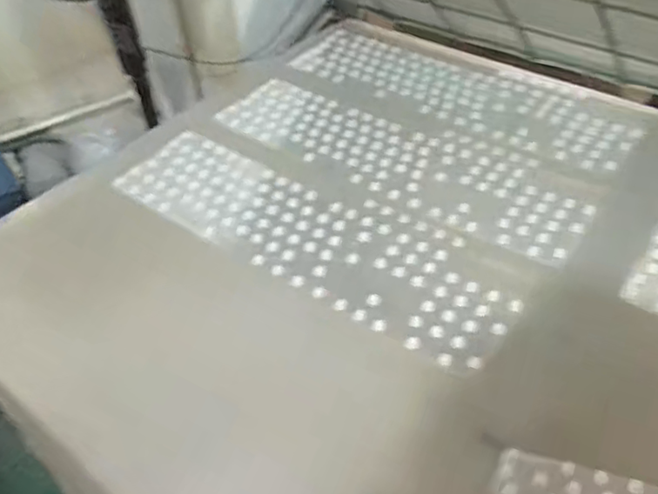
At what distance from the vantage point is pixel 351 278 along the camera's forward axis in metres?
0.52

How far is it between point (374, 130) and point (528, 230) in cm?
20.8

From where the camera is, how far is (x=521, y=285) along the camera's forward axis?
49.6 centimetres

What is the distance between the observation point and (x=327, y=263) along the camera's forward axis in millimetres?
535

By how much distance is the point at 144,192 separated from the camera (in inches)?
24.04

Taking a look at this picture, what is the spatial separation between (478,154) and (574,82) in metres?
0.18

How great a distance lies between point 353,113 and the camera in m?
0.69

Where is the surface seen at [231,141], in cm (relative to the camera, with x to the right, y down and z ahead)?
(-10.4, -11.3, 66.3)

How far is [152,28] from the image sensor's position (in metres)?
1.57

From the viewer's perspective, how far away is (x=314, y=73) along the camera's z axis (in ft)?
2.50

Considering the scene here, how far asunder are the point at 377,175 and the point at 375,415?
0.877ft

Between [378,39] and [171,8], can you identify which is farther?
[171,8]

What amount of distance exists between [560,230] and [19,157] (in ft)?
5.18

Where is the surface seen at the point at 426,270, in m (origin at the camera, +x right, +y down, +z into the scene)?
(0.082, 0.019, 0.522)

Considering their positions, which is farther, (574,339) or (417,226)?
(417,226)

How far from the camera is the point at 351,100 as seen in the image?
713 millimetres

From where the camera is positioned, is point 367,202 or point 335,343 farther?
point 367,202

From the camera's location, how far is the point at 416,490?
0.38 metres

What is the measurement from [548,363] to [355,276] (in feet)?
0.55

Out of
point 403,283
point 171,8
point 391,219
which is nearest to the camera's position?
point 403,283

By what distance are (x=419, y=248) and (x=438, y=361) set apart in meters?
0.12

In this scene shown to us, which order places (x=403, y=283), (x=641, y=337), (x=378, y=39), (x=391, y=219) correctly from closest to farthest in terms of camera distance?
1. (x=641, y=337)
2. (x=403, y=283)
3. (x=391, y=219)
4. (x=378, y=39)

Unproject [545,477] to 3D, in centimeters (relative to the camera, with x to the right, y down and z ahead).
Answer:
(12.8, 13.6, 36.8)
